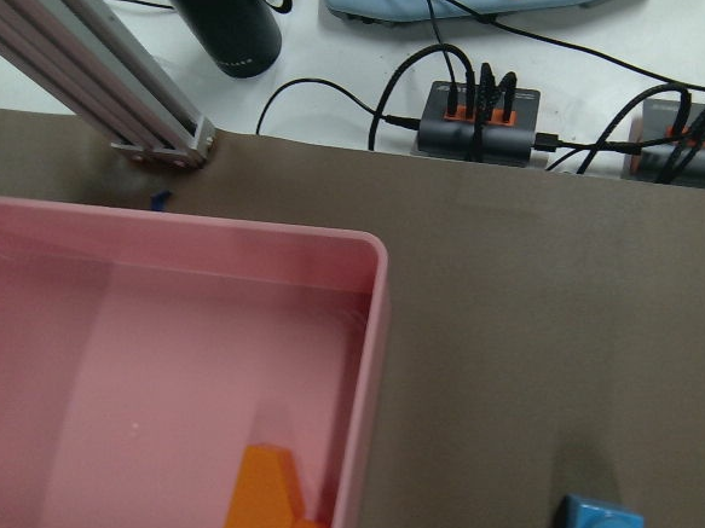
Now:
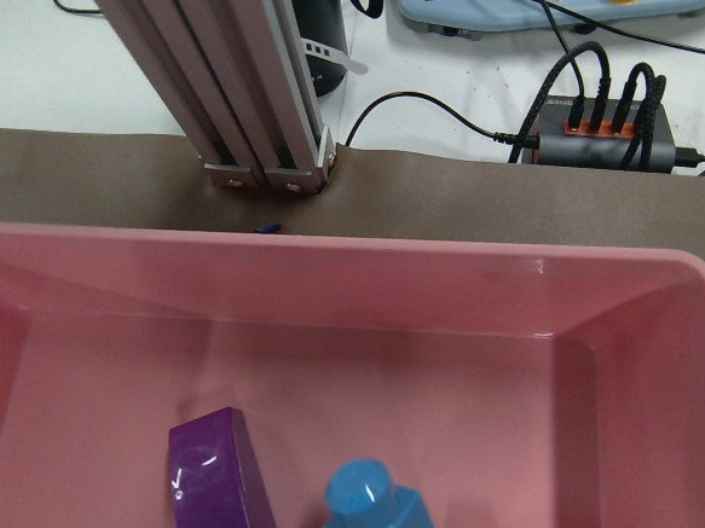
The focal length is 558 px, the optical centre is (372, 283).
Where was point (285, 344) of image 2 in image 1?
[163, 284]
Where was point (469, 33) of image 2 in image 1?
[383, 22]
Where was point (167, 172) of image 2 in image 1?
[94, 146]
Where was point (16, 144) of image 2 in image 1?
out of view
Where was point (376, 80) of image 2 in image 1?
[303, 62]
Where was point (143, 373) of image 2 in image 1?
[63, 299]
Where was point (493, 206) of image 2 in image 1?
[332, 184]
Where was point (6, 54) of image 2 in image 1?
hidden
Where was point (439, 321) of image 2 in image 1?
[266, 273]
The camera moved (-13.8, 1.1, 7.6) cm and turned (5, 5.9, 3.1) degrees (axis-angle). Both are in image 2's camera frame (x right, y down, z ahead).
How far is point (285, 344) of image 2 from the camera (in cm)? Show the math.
In image 1: (163, 284)
Lens distortion: small
With the camera's turn undone = (163, 284) rotated by (-5, -5.9, -3.1) degrees = (95, 348)
Shift in x = 95 - 285 = -190 px
Pixels from centre = 95 - 372 = -277 px
Depth = (focal length * move right - pixels from centre * move ahead) / shift = (558 * (-13.8) - (-277) * 7.6) / (-190) = (-7700.4 - (-2105.2)) / (-190) = -5595.2 / (-190) = 29.4 cm
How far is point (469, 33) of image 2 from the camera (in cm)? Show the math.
In image 1: (383, 22)
Lens distortion: small
With the camera's turn undone = (383, 22) rotated by (-5, -5.9, -3.1) degrees = (314, 79)
Shift in x = 314 - 469 = -155 px
Pixels from centre = 314 - 372 = -58 px
Depth = (focal length * move right - pixels from centre * move ahead) / shift = (558 * (-13.8) - (-58) * 7.6) / (-155) = (-7700.4 - (-440.8)) / (-155) = -7259.6 / (-155) = 46.8 cm
